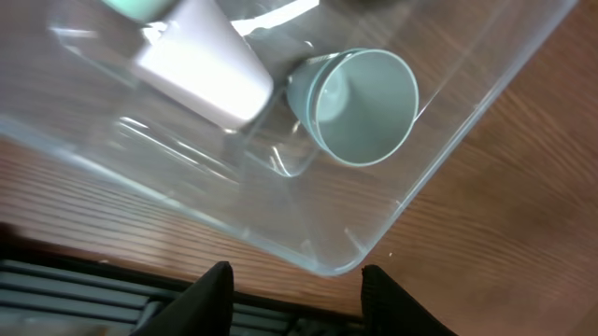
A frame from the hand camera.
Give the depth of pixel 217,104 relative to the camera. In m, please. Around 0.212 metres.
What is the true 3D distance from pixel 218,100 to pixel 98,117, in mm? My estimate is 126 millimetres.
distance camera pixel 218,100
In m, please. Around 0.211 metres.
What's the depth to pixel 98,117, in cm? Depth: 25.8 centimetres.
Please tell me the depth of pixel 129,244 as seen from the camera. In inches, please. The camera is 12.2 inches from pixel 129,244.
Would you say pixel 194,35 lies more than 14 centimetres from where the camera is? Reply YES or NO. YES
